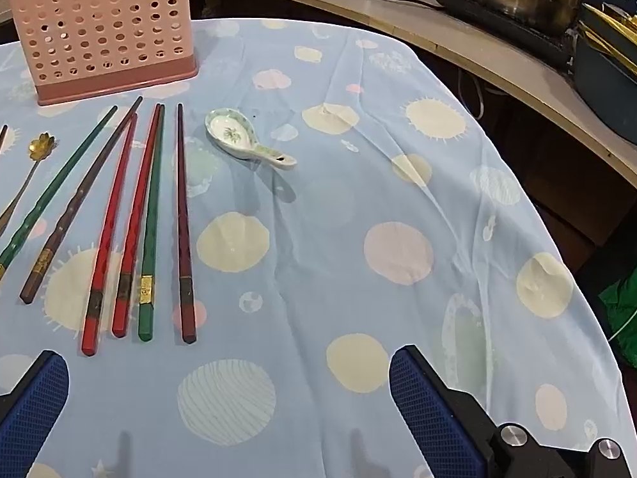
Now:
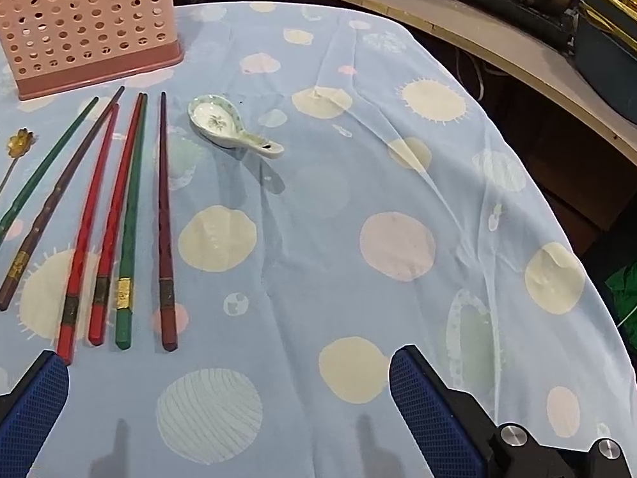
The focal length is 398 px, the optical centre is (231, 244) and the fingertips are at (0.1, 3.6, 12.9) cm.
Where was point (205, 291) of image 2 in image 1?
[222, 289]
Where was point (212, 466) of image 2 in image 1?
[229, 447]
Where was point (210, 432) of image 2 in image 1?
[228, 416]
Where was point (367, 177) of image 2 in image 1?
[371, 190]
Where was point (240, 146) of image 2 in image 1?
[254, 158]
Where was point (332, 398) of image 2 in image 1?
[339, 389]
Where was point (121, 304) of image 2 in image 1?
[144, 300]
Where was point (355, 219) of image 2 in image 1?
[360, 228]
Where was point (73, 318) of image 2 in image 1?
[98, 312]
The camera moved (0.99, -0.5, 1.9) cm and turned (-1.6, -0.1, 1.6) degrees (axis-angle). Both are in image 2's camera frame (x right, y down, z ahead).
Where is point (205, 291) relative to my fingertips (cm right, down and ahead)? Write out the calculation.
Same point in image 1: (222, 289)
Lens distortion: small
Corrected for the turn = (222, 289) rotated by (1.6, 0.1, -1.6) degrees = (224, 278)
Parallax in x = 224 - 205 = 19 px
Pixels from centre = 224 - 231 = -7 px
Depth = (focal length * move right - pixels from centre * move ahead) / parallax = (398 * 0.99 - (-7) * 1.9) / 19 = (394.02 - (-13.3)) / 19 = 407.32 / 19 = 21.4 cm
Right of the camera = (x - centre x) * depth / focal length = (205 - 231) * 21.4 / 398 = -1.4 cm
Down from the camera = (y - centre y) * depth / focal length = (291 - 244) * 21.4 / 398 = 2.5 cm
From the fingertips = (right, down, depth) - fingertips = (-1.4, 2.5, 21.4) - (0.1, 3.6, 12.9) = (-1.5, -1.1, 8.5) cm
Between the fingers? no
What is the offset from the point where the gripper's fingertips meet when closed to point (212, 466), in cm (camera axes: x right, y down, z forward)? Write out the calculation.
Same point in image 1: (229, 447)
Lens distortion: too large to triangulate
Depth ~ 15.1 cm
Right of the camera ~ -0.8 cm
Down from the camera ~ 9.5 cm
From the fingertips = (right, down, depth) - fingertips = (-0.8, 9.5, 15.1) - (0.1, 3.6, 12.9) = (-0.9, 5.9, 2.2) cm
Between the fingers? no
